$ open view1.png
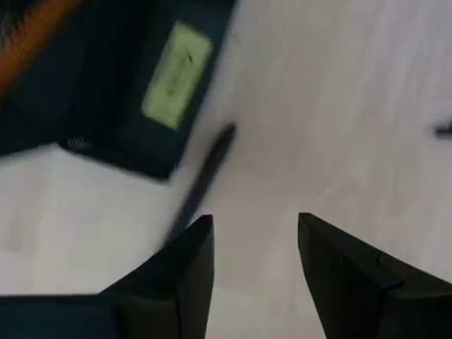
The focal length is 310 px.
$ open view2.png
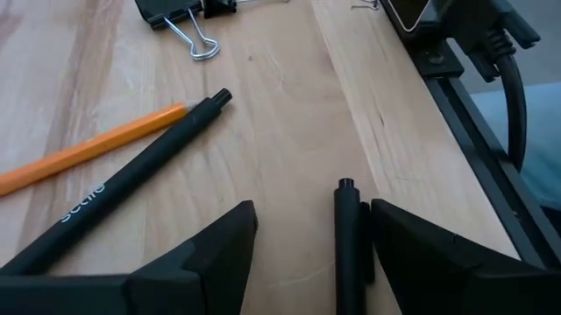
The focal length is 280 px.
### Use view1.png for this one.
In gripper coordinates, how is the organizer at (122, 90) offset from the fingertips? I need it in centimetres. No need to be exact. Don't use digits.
Seven centimetres left, four centimetres up, seven centimetres forward.

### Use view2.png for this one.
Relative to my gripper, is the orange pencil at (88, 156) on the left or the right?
Left.

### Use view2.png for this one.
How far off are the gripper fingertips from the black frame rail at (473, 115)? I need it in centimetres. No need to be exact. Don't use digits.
Seven centimetres.

